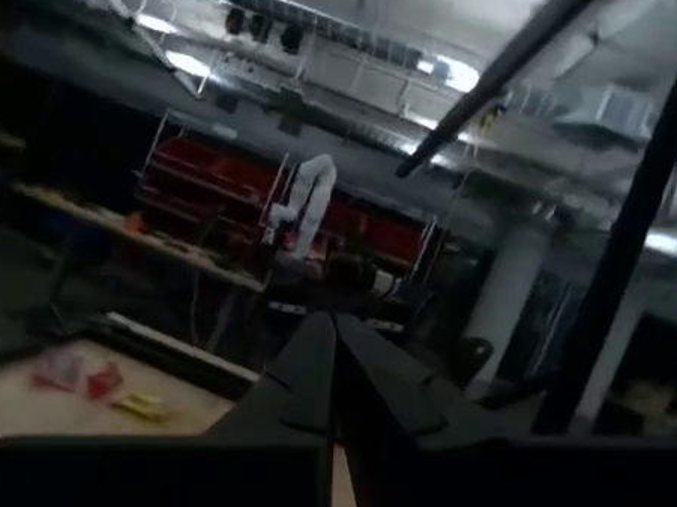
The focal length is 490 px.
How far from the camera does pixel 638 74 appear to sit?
3253mm

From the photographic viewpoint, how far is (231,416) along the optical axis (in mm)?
62

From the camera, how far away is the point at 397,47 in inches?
143.76

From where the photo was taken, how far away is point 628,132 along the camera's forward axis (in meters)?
3.428

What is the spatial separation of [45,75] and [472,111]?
12.417 ft

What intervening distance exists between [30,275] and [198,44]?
2.517 m

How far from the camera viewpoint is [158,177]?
4.177 meters

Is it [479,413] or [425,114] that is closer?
[479,413]

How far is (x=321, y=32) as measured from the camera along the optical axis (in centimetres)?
380.8

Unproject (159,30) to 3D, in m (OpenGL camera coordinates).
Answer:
(-1.607, 2.001, -4.218)

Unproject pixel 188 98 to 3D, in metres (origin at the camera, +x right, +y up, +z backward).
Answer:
(-1.396, 1.438, -4.391)

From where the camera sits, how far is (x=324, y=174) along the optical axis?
9.321 ft

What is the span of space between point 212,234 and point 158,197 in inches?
35.16

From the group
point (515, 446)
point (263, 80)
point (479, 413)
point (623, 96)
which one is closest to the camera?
point (515, 446)

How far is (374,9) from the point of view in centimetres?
356.6

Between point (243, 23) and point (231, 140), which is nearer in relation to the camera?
point (243, 23)

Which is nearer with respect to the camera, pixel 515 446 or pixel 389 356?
pixel 515 446

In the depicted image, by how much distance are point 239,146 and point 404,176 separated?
1581 millimetres

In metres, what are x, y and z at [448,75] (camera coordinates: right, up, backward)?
(0.815, 1.343, -3.762)

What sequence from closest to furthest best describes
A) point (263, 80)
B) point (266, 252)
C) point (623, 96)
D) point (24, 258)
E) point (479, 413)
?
point (479, 413), point (266, 252), point (623, 96), point (24, 258), point (263, 80)

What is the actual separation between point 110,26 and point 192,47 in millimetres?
787

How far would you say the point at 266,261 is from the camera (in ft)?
10.015

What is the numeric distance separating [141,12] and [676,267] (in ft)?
16.207
